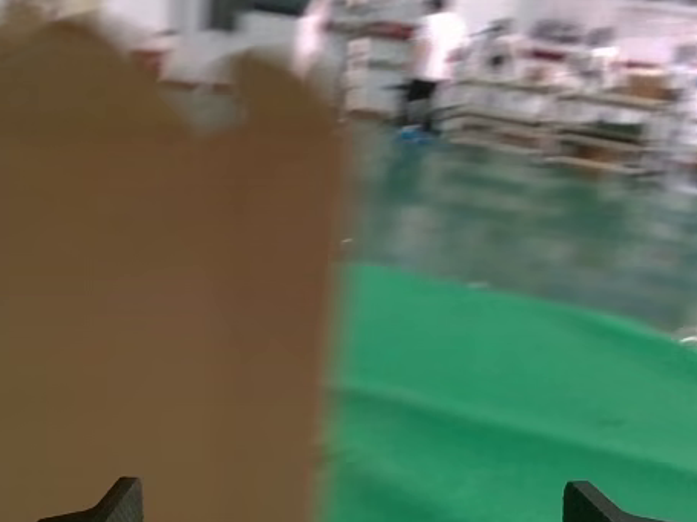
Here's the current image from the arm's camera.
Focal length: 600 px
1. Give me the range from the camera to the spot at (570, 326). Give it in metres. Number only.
0.731
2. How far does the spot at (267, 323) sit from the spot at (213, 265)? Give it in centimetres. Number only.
3.3
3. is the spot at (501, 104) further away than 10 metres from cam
No.
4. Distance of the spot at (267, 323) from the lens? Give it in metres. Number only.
0.242
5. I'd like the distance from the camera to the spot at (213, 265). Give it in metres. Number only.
0.230
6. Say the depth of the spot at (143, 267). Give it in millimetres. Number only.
227
